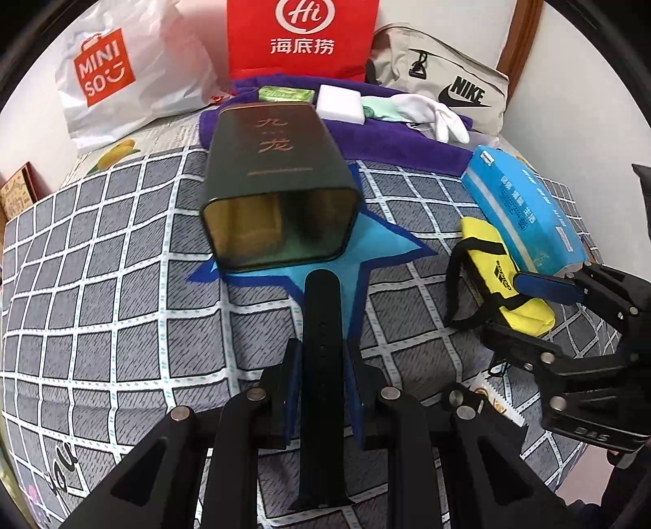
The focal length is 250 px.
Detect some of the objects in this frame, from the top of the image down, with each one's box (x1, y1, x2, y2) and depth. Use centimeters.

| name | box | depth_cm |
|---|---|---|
| purple towel | [199, 74, 472, 176] | 20.8 |
| white sponge | [316, 85, 365, 125] | 22.1 |
| green small packet | [258, 85, 315, 103] | 24.3 |
| white glove | [389, 94, 470, 144] | 23.6 |
| dark metal tin box | [201, 102, 362, 272] | 10.5 |
| yellow adidas pouch | [444, 217, 555, 337] | 15.4 |

